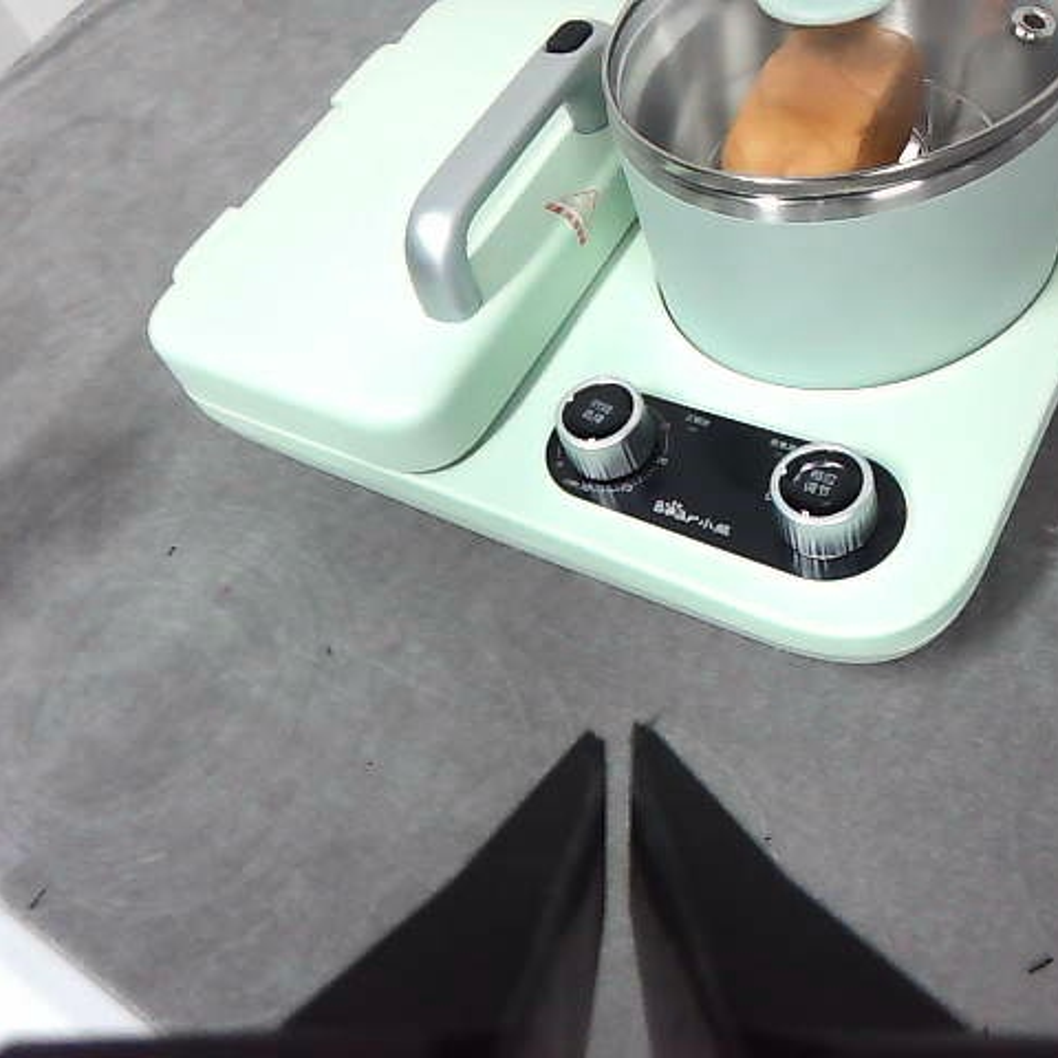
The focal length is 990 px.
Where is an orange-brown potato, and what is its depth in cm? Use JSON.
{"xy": [823, 104], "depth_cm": 31.2}
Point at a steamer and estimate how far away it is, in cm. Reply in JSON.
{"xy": [858, 243], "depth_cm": 30.0}
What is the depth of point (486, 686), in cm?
39.2
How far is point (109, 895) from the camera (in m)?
0.382
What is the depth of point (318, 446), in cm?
41.0
